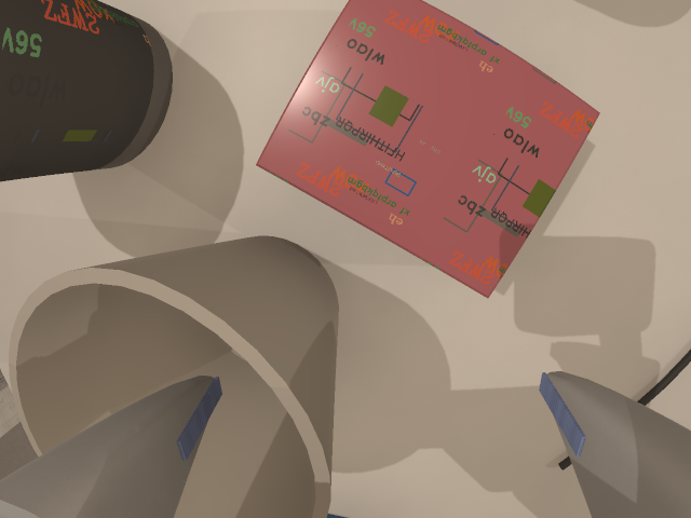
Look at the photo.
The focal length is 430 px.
the box at (429, 136) target offset from the fingertips: right 0.5 inches / up 2.3 inches / forward 1.3 inches
fingertips to the cup along approach axis: 1.5 inches
TCP approach distance the spot at (67, 178): 3.2 inches
